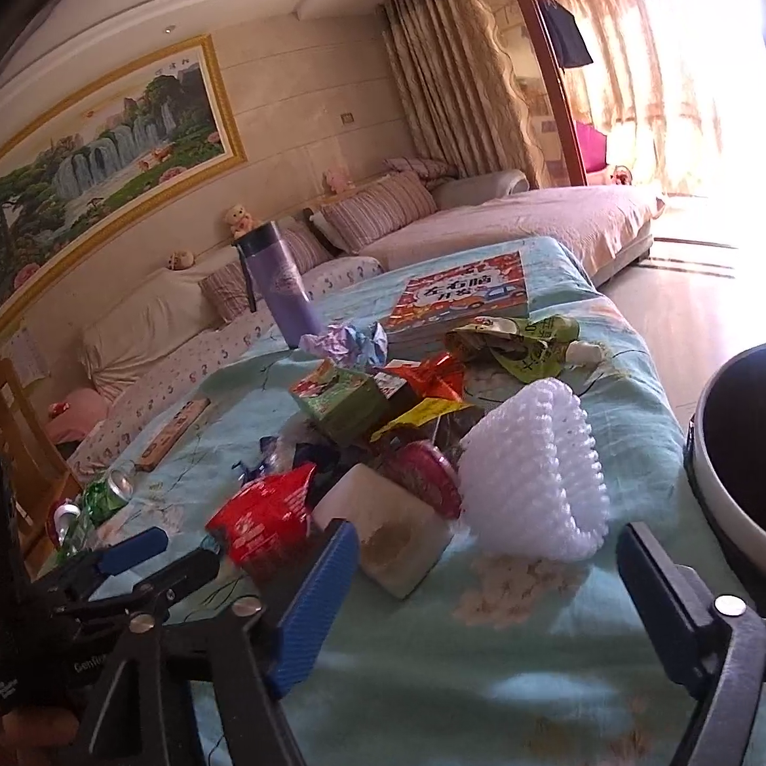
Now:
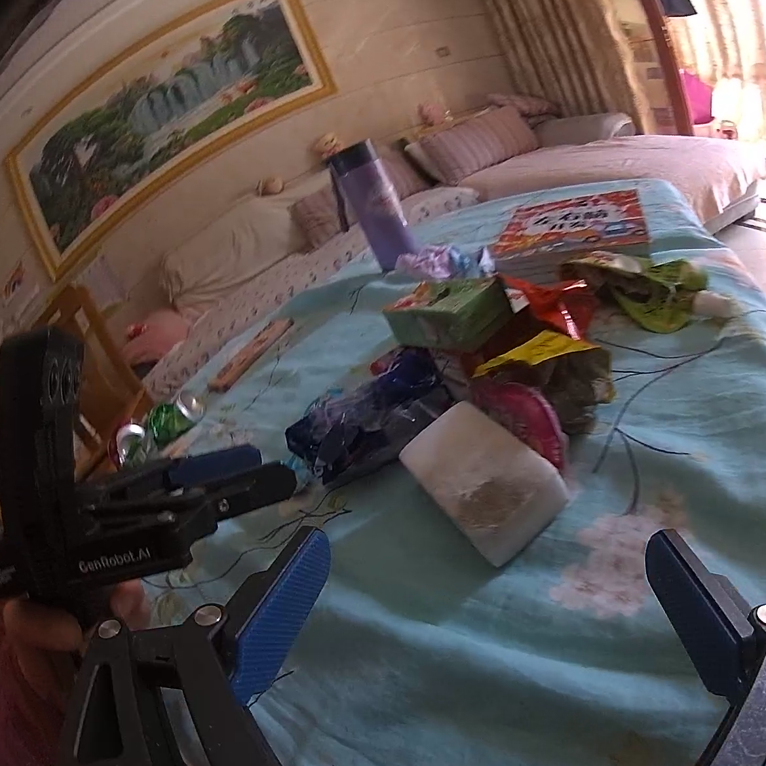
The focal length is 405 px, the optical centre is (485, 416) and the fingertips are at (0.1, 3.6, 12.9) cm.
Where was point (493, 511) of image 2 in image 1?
[387, 551]
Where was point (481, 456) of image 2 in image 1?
[374, 506]
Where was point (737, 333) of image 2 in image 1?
[605, 375]
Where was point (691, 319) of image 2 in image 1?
[564, 368]
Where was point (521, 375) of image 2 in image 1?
[409, 436]
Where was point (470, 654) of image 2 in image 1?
[392, 674]
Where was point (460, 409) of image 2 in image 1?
[358, 470]
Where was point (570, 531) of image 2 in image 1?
[464, 562]
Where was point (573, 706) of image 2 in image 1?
[487, 706]
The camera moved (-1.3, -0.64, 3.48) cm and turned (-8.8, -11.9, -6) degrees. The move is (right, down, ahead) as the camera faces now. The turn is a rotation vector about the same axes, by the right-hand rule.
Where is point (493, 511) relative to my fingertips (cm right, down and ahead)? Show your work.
Same point in image 1: (387, 551)
Lens distortion: too large to triangulate
Depth by eye ≈ 16.7 cm
Right of the camera = (x - centre x) × depth / focal length = (493 - 485) × 16.7 / 405 = 0.3 cm
Down from the camera = (y - centre y) × depth / focal length = (511 - 416) × 16.7 / 405 = 3.9 cm
Offset = (right, down, depth) - fingertips = (0.3, 3.9, 16.7) - (0.1, 3.6, 12.9) = (0.2, 0.3, 3.8) cm
Would the fingertips close on that exact spot? no
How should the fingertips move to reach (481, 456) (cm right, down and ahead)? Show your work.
Same point in image 1: (374, 506)
Lens distortion: too large to triangulate
Depth by eye ≈ 18.8 cm
Right of the camera = (x - centre x) × depth / focal length = (481 - 485) × 18.8 / 405 = -0.2 cm
Down from the camera = (y - centre y) × depth / focal length = (456 - 416) × 18.8 / 405 = 1.9 cm
Offset = (right, down, depth) - fingertips = (-0.2, 1.9, 18.8) - (0.1, 3.6, 12.9) = (-0.3, -1.7, 5.9) cm
Would the fingertips close on that exact spot? no
